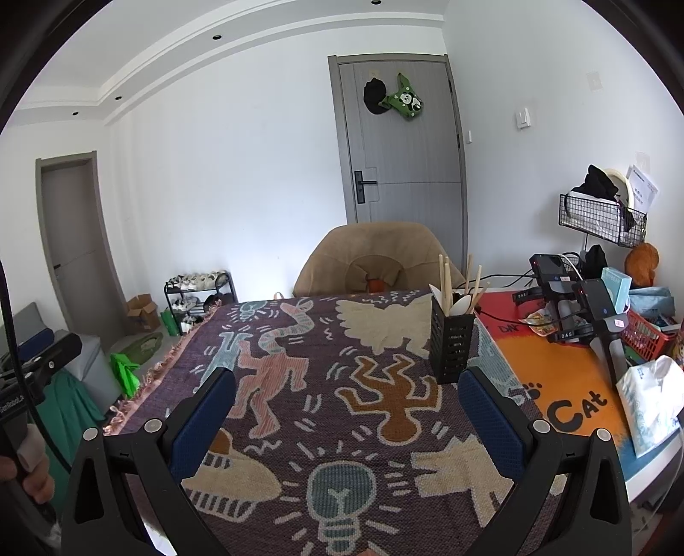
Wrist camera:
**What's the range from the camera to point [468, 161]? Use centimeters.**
149.2 cm

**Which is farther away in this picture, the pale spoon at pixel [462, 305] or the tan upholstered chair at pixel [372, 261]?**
The tan upholstered chair

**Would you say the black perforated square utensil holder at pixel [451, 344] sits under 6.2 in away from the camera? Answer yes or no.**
No

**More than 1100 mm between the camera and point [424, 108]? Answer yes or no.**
Yes

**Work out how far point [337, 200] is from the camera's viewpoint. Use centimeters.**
176.4 cm

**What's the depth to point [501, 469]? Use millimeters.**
63 mm

